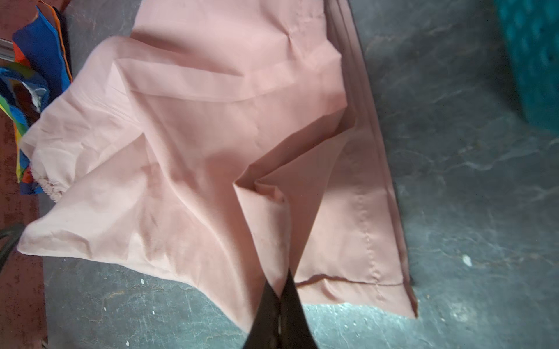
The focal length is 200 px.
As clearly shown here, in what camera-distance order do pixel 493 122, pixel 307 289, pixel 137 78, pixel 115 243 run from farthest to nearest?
pixel 115 243 > pixel 137 78 > pixel 307 289 > pixel 493 122

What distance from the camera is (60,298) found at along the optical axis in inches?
17.78

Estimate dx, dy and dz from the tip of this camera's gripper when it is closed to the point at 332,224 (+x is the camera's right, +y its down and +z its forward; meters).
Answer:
(0.043, -0.012, 0.053)

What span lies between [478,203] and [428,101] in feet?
0.214

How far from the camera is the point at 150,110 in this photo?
185 mm

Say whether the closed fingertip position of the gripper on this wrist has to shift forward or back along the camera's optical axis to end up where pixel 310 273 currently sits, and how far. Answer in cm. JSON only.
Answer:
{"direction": "forward", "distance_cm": 6.4}

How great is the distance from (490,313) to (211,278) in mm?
196

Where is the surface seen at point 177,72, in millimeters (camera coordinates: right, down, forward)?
(-88, -81, 175)

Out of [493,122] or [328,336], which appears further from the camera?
[328,336]

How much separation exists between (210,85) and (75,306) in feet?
1.812

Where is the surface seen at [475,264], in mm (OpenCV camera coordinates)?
(122, 54, 119)

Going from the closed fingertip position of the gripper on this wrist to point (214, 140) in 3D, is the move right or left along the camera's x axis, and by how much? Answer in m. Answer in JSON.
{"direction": "left", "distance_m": 0.053}

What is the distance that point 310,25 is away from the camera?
142 millimetres

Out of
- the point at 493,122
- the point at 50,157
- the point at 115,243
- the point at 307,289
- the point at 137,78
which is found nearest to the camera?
the point at 493,122

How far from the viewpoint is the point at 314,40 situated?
0.139 m

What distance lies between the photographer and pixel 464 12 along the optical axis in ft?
0.389

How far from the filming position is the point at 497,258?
0.115 m

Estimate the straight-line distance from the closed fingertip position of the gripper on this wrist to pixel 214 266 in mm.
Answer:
103

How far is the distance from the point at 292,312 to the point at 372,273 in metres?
0.099

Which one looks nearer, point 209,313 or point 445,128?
point 445,128

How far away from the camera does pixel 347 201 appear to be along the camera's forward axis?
14.3cm

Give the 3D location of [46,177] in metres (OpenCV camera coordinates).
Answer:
(-0.348, 0.012, 0.296)

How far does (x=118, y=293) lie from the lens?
12.80 inches

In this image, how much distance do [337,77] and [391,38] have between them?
48 millimetres

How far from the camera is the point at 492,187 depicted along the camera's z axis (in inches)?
4.52

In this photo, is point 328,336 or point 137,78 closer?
point 328,336

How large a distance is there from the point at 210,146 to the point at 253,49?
0.084 metres
